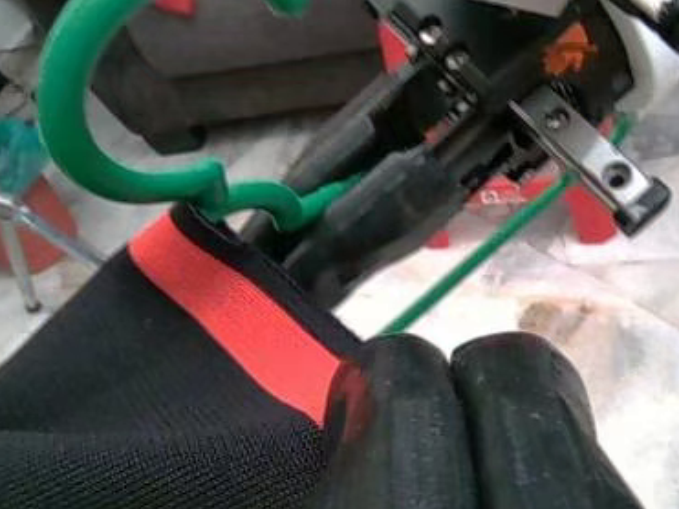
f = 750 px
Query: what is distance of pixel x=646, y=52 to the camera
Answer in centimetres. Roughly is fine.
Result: 16 centimetres.
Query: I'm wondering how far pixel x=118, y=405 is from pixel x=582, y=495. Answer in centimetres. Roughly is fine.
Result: 9 centimetres.
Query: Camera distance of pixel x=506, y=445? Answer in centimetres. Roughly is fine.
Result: 6 centimetres.
